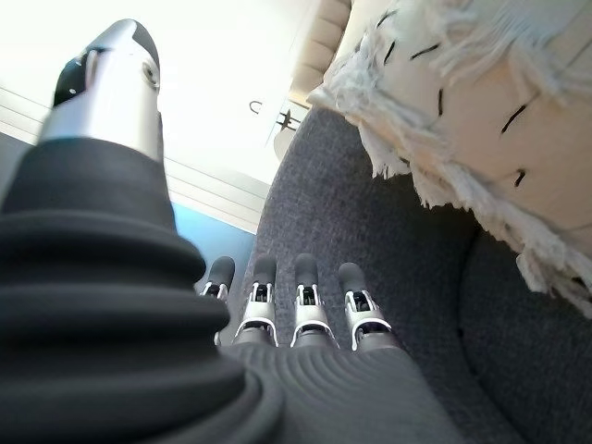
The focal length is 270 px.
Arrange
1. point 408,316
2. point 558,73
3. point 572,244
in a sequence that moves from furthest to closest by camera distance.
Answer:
point 408,316 → point 572,244 → point 558,73

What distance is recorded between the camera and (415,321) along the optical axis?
395mm

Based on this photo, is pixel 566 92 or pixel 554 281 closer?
pixel 566 92

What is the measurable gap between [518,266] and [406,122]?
245 millimetres

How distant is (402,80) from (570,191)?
0.18m

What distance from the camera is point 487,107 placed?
23.4 centimetres

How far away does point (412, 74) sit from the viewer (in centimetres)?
26.3

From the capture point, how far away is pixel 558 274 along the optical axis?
1.003 ft

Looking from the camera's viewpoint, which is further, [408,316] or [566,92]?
[408,316]

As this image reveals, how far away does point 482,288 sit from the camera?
1.307ft

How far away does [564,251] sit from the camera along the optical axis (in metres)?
0.28

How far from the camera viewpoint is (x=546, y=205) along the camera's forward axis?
0.26 m

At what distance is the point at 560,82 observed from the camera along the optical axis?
19.0 cm

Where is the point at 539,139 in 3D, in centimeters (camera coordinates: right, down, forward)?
(22.2, -7.2, 22.3)

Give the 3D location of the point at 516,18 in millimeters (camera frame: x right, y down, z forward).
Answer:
(174, -147, 188)

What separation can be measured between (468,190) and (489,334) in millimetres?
214

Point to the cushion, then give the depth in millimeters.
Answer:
(480, 111), 239 millimeters

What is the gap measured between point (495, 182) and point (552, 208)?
53 millimetres
